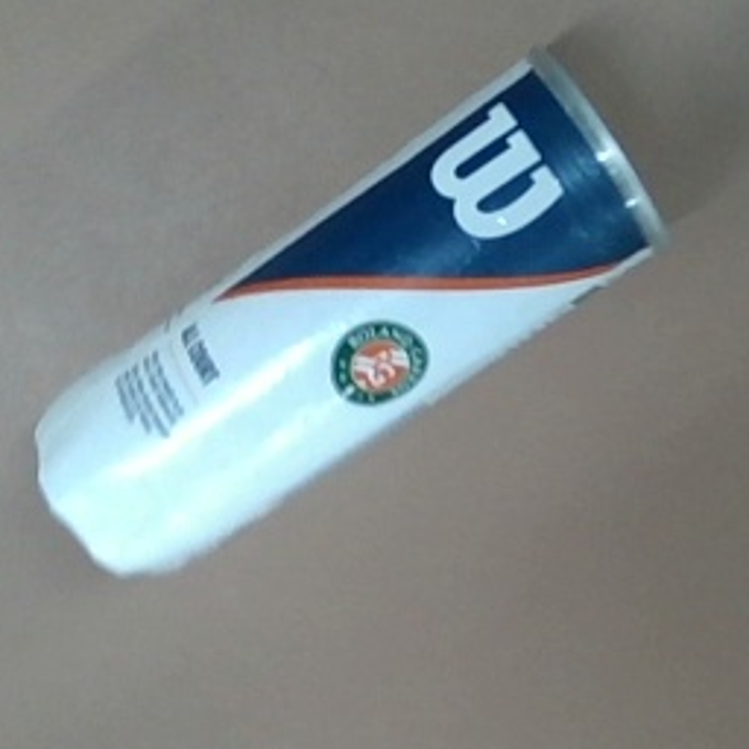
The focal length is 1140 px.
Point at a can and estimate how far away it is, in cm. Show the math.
Pixel: (510, 212)
Opposite edges: (72, 528), (613, 138)
Span in pixels = √((613 - 72)² + (528 - 138)²) = 667 px
Actual span ≈ 20.9 cm
Distance from the camera = focal length · actual span / span in pixels = 1140 · 20.9 / 667 = 35.7 cm
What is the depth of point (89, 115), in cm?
39.9
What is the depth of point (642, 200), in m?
0.332
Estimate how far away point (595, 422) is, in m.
0.424
